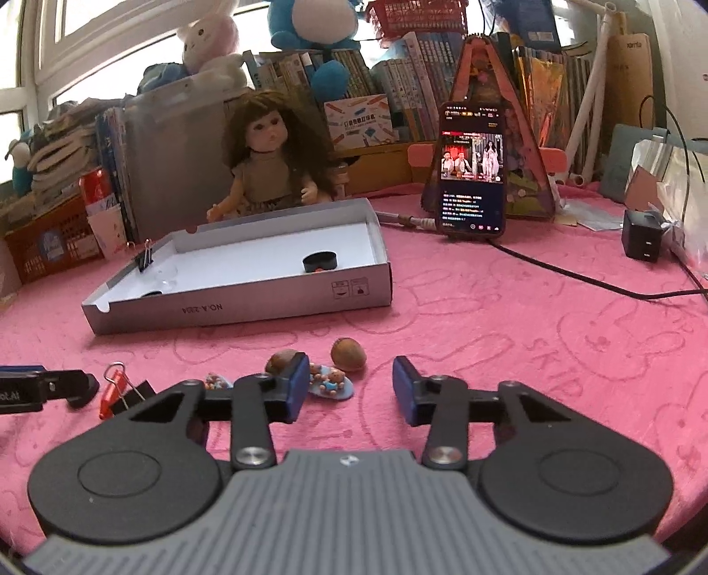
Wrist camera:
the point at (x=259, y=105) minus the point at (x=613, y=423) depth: 316 millimetres.
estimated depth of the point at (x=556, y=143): 529 millimetres.
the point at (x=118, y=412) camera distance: 156 millimetres.
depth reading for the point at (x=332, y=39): 550 millimetres.
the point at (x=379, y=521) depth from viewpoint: 40 millimetres.
